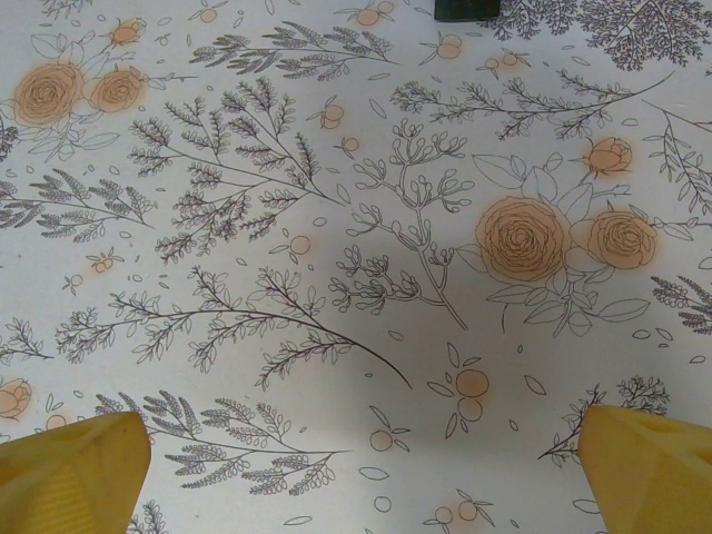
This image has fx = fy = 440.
<question>From point (541, 121), how far is point (92, 89), in centimeters?</question>
<answer>23.4 cm</answer>
<question>Let me know whether point (607, 80) is farther from the camera than 30 cm. Return a boolean.</question>
<answer>false</answer>
<question>What distance separates point (285, 438) from the camera, in centimeters?</question>
<answer>17.5 cm</answer>
<question>Along the viewing direction, how far away is point (541, 121), in centimeters?</question>
<answer>20.1 cm</answer>
<question>Range to point (590, 176), in centimeters?</question>
<answer>19.2 cm</answer>
<question>Which of point (566, 492) and point (92, 89) is at the greater distance from the camera?</question>
<answer>point (92, 89)</answer>
<question>Give me the depth of point (523, 508). Use centimeters.</question>
<answer>15.9 cm</answer>
